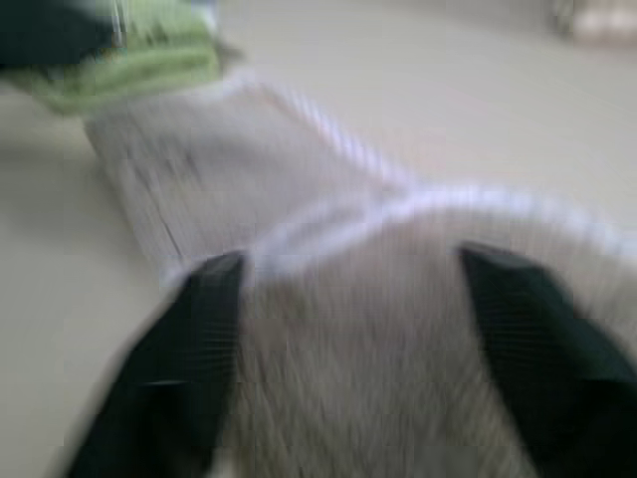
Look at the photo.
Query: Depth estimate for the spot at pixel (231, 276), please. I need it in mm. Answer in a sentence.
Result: The spot at pixel (231, 276) sits 90 mm from the camera.
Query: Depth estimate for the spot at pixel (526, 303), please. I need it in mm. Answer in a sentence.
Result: The spot at pixel (526, 303) sits 73 mm from the camera.
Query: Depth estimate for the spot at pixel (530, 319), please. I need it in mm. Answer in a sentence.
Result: The spot at pixel (530, 319) sits 71 mm from the camera.
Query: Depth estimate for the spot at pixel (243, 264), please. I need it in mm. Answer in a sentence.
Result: The spot at pixel (243, 264) sits 95 mm from the camera.
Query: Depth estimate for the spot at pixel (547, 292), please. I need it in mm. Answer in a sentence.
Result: The spot at pixel (547, 292) sits 73 mm from the camera.
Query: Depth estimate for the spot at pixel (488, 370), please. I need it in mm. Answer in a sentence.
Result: The spot at pixel (488, 370) sits 82 mm from the camera.
